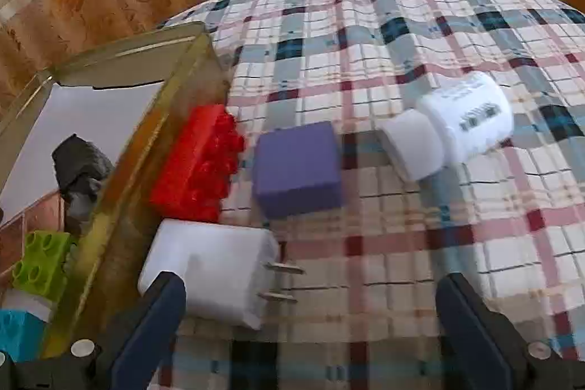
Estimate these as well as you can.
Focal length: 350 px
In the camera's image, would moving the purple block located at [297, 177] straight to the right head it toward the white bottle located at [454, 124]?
Yes.

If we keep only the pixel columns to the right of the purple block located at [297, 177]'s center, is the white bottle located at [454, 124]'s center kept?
Yes.

